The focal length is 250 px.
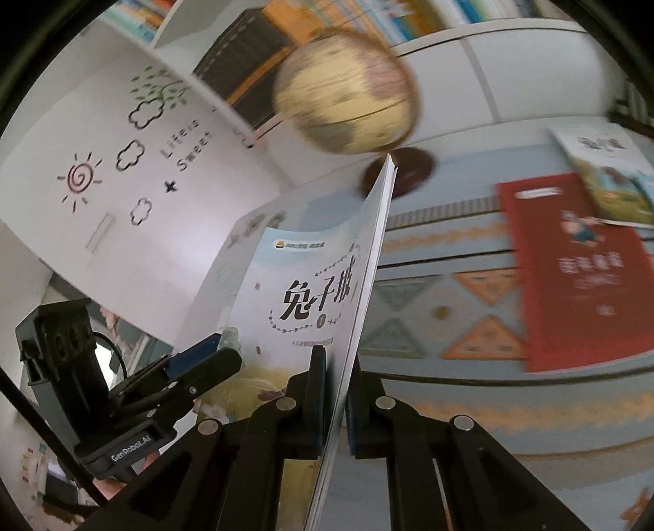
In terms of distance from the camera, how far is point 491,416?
151 millimetres

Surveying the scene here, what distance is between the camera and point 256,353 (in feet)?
0.577

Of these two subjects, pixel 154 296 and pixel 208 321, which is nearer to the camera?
pixel 208 321

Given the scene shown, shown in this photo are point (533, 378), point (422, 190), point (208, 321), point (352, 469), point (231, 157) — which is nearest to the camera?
point (533, 378)

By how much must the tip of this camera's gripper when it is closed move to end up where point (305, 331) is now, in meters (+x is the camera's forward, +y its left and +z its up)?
(0.031, 0.017, 0.010)

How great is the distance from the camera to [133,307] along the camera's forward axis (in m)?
1.140

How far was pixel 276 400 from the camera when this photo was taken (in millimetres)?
82

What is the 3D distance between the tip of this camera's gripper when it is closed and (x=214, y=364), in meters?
0.077

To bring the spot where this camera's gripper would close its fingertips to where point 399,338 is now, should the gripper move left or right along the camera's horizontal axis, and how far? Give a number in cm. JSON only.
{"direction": "right", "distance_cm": 6.8}

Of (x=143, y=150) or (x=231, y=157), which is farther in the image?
(x=231, y=157)

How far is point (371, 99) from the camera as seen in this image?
22.2 centimetres

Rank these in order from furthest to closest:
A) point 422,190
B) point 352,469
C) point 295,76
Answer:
1. point 422,190
2. point 295,76
3. point 352,469

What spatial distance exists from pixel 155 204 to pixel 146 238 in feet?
0.754

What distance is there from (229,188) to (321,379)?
6.274 ft

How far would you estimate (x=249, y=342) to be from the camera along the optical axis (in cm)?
18.3

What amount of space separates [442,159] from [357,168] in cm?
19.3

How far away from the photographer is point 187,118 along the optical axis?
1.328m

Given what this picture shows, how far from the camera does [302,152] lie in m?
0.508

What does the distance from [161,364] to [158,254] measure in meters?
1.448

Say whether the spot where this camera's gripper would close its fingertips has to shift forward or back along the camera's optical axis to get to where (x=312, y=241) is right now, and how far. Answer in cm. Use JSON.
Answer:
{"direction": "forward", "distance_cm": 6.7}

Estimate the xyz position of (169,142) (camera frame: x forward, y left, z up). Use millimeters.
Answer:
(1253, 1109, 1014)

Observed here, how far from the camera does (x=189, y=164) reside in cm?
139.9

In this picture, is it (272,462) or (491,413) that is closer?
(272,462)

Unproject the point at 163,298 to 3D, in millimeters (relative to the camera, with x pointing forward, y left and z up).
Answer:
(1295, 1019, -55)

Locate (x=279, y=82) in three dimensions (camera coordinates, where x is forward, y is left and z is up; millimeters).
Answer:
(238, 66, 266)

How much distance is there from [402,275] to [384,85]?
0.227 meters

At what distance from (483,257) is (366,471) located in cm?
23.9
